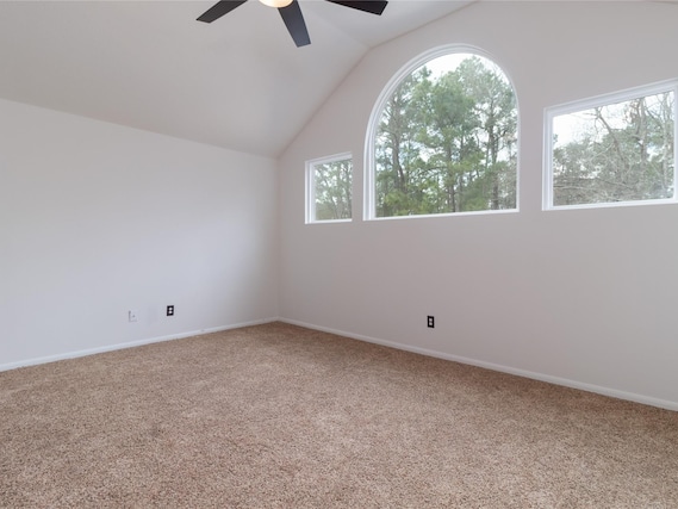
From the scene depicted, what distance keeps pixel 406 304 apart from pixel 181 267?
8.59 ft

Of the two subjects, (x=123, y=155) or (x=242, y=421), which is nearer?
(x=242, y=421)

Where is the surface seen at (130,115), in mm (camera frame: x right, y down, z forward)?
(-2091, -1403, 3641)

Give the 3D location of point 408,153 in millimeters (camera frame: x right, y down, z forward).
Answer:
(736, -1072, 3733)

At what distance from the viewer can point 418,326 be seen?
350 centimetres

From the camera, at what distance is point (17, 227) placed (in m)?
3.17

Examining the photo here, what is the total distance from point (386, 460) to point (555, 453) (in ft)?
2.83

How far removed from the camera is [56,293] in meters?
3.37

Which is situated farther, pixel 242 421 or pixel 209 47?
pixel 209 47

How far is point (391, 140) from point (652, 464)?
3.29 meters

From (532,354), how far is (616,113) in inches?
74.3

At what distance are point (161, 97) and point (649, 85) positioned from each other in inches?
159

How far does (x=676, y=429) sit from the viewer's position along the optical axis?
1.97 meters

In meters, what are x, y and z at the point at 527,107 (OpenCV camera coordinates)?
(1.51, -1.18, 2.80)

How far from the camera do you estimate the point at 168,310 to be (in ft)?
13.4

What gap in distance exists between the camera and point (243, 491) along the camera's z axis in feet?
4.97

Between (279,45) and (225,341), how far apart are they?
3.09 meters

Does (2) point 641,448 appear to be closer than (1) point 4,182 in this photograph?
Yes

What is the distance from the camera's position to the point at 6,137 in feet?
10.3

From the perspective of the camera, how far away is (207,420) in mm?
2164

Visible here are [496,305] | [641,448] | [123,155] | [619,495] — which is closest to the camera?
[619,495]

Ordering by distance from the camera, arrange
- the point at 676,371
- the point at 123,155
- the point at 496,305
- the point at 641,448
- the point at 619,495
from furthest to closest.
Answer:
1. the point at 123,155
2. the point at 496,305
3. the point at 676,371
4. the point at 641,448
5. the point at 619,495

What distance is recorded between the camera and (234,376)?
115 inches
